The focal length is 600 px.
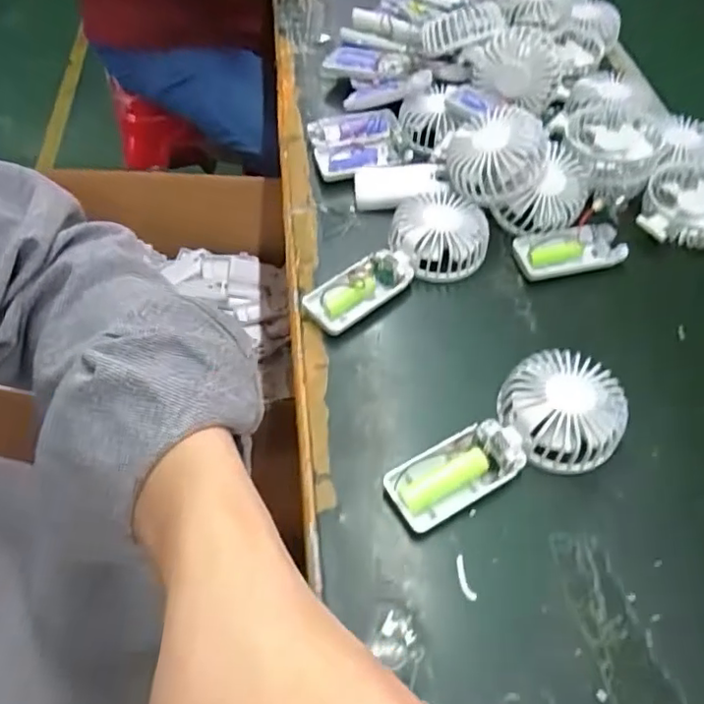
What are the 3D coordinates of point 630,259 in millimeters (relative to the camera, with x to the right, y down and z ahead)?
(247, -82, 533)

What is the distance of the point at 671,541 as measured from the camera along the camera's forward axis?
0.40 metres

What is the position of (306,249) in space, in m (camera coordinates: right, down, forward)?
(-0.041, -0.092, 0.539)

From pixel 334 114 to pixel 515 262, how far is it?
260 millimetres

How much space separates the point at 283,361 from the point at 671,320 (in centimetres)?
52.8

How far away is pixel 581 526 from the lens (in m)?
0.40

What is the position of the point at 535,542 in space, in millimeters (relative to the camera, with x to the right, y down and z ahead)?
(120, 125, 394)

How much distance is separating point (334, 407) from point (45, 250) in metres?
0.23

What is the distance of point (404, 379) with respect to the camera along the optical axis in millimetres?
468

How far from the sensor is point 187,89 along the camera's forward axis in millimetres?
975

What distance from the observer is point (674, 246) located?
1.767ft

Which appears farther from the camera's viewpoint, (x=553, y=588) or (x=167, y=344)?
(x=553, y=588)

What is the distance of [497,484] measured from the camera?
40.5 centimetres

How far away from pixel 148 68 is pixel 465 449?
865 millimetres

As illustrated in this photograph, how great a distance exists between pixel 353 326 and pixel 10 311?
271 mm

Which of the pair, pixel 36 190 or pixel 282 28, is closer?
pixel 36 190

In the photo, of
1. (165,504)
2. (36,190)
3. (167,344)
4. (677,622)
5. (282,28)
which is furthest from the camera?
(282,28)

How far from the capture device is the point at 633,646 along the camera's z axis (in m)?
0.36

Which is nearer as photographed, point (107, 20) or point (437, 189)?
point (437, 189)

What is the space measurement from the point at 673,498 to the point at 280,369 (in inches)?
21.93

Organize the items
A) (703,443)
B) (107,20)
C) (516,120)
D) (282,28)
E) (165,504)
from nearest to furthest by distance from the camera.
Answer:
(165,504), (703,443), (516,120), (282,28), (107,20)

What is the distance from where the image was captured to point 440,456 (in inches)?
16.37

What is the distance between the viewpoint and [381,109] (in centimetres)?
62.2
